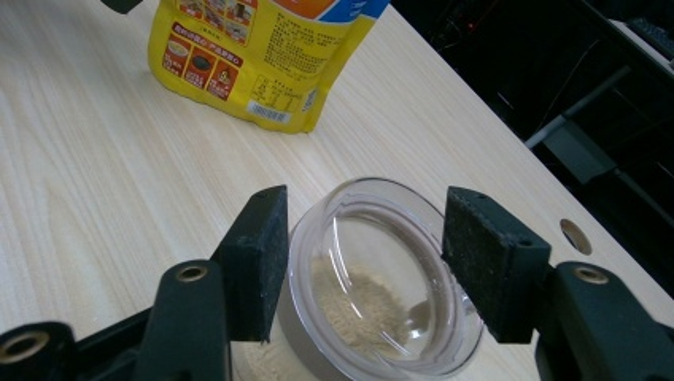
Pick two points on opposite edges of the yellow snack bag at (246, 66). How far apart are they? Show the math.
True size ≈ 14.5 cm
Opposite edges: (150, 66), (342, 66)
Size in pixels = 342 - 150 = 192 px
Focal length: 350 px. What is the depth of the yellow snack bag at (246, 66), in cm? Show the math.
Distance = focal length × true size / size in pixels = 350 × 14.5 / 192 = 26.4 cm
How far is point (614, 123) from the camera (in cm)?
155.4
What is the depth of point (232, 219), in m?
0.23
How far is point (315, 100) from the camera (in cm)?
27.3
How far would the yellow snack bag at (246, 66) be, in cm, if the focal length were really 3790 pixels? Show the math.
Distance = focal length × true size / size in pixels = 3790 × 14.5 / 192 = 286.2 cm
